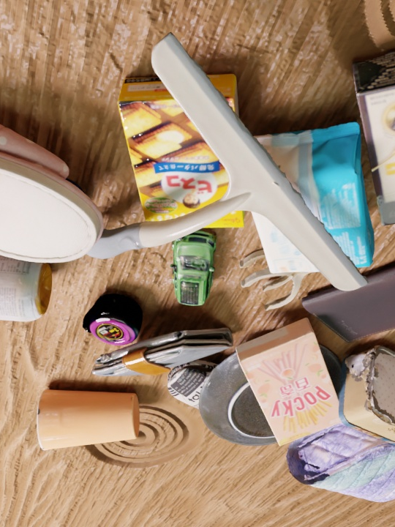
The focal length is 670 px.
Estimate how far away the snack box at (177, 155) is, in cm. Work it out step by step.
Opposite edges: (154, 76), (154, 220)
Actual size ≈ 11.6 cm
Size in pixels = 220 - 76 = 144 px
Depth = focal length × actual size / size in pixels = 670 × 11.6 / 144 = 54.0 cm
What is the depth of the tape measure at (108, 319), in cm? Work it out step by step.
Opposite edges: (83, 319), (142, 319)
Actual size ≈ 6.4 cm
Size in pixels = 142 - 83 = 59 px
Depth = focal length × actual size / size in pixels = 670 × 6.4 / 59 = 72.7 cm
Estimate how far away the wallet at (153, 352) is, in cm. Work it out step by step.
Opposite edges: (92, 373), (232, 335)
Actual size ≈ 16.1 cm
Size in pixels = √((232 - 92)² + (373 - 335)²) = 145 px
Depth = focal length × actual size / size in pixels = 670 × 16.1 / 145 = 74.4 cm
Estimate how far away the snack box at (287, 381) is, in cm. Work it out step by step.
Opposite edges: (270, 331), (311, 433)
Actual size ≈ 12.1 cm
Size in pixels = √((311 - 270)² + (433 - 331)²) = 110 px
Depth = focal length × actual size / size in pixels = 670 × 12.1 / 110 = 73.7 cm
